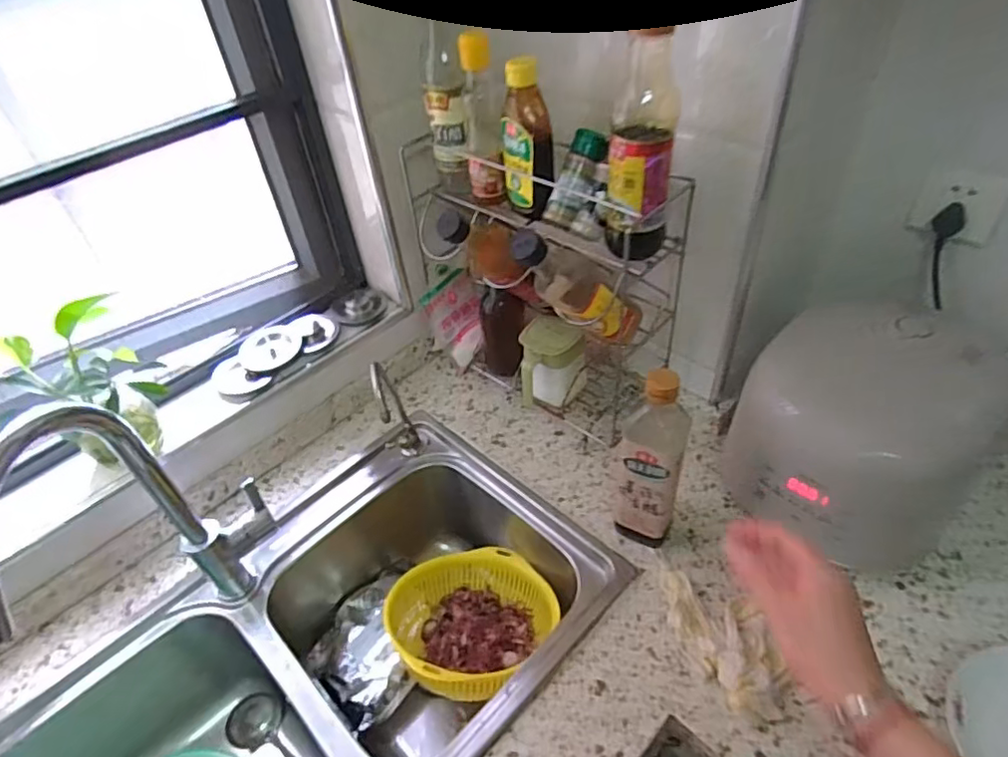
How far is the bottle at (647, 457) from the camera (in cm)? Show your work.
Edge pixels: (668, 367), (633, 540)
True size ≈ 18.9 cm
Size in the image = √((668 − 633)² + (540 − 367)²) = 177 px
Focal length ≈ 610 px
Distance from the camera = focal length × true size ÷ size in the image = 610 × 18.9 ÷ 177 = 65.1 cm
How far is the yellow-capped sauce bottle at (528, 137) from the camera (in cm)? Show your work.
Edge pixels: (523, 55), (531, 219)
True size ≈ 18.3 cm
Size in the image = √((531 − 523)² + (219 − 55)²) = 164 px
Distance from the camera = focal length × true size ÷ size in the image = 610 × 18.3 ÷ 164 = 68.1 cm
